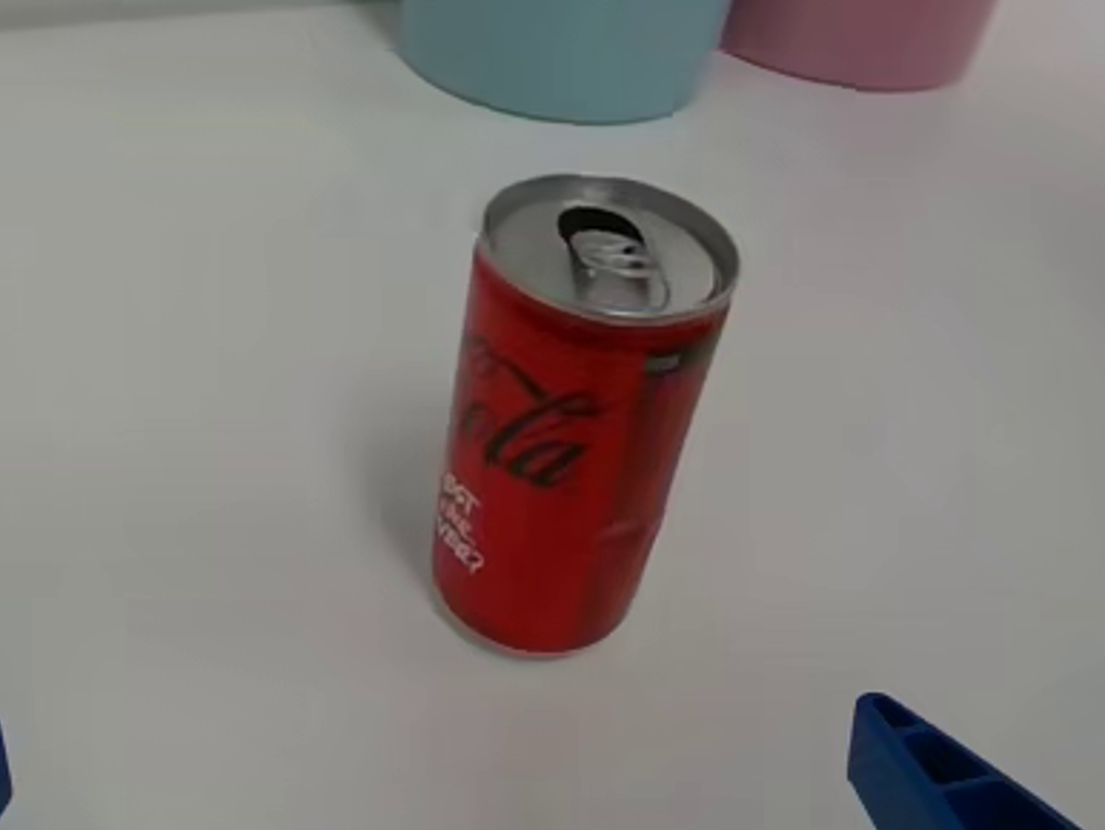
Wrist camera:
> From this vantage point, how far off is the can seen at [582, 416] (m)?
0.217 metres
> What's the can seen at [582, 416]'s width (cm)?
5.0 centimetres
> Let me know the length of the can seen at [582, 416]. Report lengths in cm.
11.0 centimetres
